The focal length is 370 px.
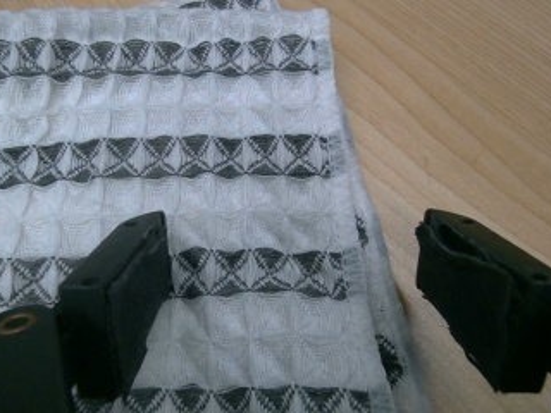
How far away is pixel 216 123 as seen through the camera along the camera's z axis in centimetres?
12.4

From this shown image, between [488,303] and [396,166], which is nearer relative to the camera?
[488,303]

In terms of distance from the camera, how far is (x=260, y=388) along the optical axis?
0.10m

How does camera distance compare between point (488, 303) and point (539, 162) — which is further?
point (539, 162)

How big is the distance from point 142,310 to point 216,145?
64mm

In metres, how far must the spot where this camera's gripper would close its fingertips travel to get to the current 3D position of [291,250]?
0.005

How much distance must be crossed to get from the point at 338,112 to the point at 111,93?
77 millimetres

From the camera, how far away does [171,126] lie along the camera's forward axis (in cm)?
12.2

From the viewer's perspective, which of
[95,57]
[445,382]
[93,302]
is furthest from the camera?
[95,57]

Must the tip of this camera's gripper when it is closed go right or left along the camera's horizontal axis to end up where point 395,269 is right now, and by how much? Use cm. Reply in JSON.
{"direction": "right", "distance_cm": 3.2}

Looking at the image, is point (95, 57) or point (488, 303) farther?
point (95, 57)

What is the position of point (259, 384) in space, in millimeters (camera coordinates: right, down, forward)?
(-4, 47, 97)

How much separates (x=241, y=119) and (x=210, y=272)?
52mm

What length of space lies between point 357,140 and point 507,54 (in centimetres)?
8.0

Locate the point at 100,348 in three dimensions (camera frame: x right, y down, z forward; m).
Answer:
(-0.029, 0.024, 0.061)

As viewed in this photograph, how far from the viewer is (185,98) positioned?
0.12 m

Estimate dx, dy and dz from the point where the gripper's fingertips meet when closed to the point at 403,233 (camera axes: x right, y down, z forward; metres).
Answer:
(0.036, 0.000, 0.008)

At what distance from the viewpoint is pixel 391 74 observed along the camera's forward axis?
0.475 feet

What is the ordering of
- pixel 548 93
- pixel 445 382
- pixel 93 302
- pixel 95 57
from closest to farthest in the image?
pixel 93 302 < pixel 445 382 < pixel 95 57 < pixel 548 93

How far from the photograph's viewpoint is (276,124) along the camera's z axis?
0.12m

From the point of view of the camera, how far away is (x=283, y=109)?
0.414ft

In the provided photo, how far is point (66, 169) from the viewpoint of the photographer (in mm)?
115

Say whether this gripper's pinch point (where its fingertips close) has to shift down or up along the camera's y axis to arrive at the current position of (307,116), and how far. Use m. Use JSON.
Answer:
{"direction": "up", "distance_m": 0.039}

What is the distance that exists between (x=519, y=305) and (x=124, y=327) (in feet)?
0.23

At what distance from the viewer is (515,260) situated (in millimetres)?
72

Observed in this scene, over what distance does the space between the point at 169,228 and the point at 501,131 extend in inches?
4.85

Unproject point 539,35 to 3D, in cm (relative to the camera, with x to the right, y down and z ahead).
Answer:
(11.1, -7.2, 16.0)
